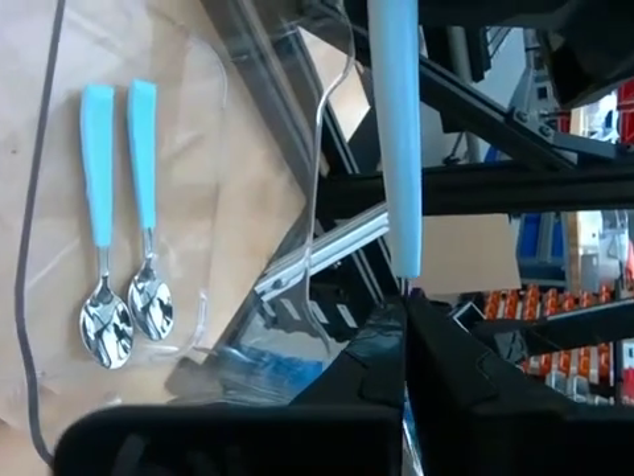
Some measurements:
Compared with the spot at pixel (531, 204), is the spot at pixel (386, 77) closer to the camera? Yes
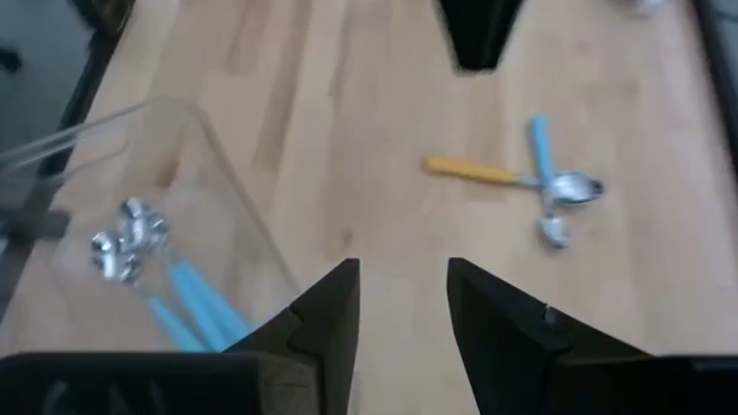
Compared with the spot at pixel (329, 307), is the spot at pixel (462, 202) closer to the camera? No
